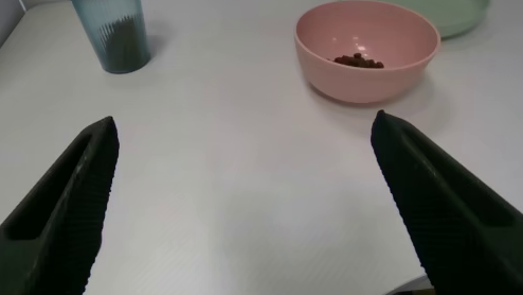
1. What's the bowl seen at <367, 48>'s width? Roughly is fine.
approximately 141 millimetres
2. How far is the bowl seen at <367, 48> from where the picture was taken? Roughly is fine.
approximately 430 millimetres
